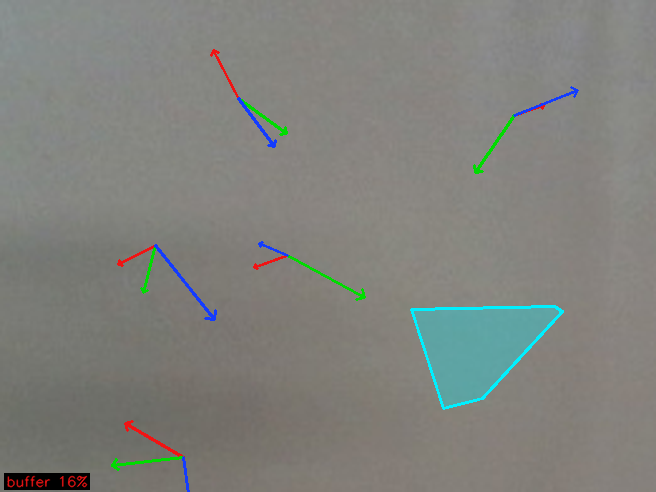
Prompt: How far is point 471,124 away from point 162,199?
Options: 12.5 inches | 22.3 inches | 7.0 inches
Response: 7.0 inches

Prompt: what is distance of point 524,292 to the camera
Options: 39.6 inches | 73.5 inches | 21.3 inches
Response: 21.3 inches

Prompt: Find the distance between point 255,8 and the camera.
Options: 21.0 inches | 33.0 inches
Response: 21.0 inches

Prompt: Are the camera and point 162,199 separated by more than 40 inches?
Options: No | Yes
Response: No

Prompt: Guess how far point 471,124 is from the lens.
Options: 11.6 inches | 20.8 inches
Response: 20.8 inches

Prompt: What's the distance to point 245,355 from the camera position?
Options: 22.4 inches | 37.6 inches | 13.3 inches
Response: 22.4 inches

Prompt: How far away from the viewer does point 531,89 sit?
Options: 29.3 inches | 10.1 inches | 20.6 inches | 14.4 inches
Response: 20.6 inches

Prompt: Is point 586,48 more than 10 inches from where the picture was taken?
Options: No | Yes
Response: Yes

